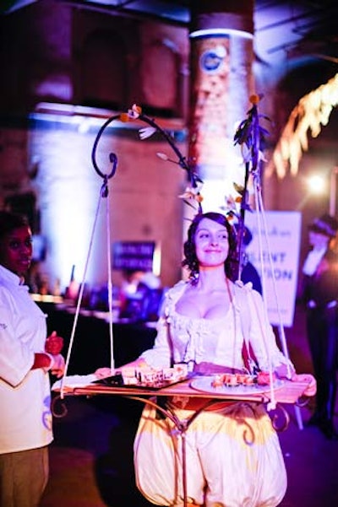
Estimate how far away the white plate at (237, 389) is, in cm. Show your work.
Edge pixels: (189, 383), (282, 387)
Physical span ≈ 36.2 cm
Apparent span = √((282 − 189)² + (387 − 383)²) = 93 px
Focal length ≈ 790 px
Depth = focal length × physical span ÷ apparent span = 790 × 36.2 ÷ 93 = 307.5 cm
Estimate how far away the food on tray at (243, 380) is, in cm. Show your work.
Edge pixels: (212, 380), (275, 378)
Physical span ≈ 25.3 cm
Apparent span = √((275 − 212)² + (380 − 378)²) = 63 px
Depth = focal length × physical span ÷ apparent span = 790 × 25.3 ÷ 63 = 317.3 cm
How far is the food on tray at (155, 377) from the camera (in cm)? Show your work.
Edge pixels: (110, 377), (190, 371)
Physical span ≈ 32.9 cm
Apparent span = √((190 − 110)² + (377 − 371)²) = 80 px
Depth = focal length × physical span ÷ apparent span = 790 × 32.9 ÷ 80 = 324.9 cm
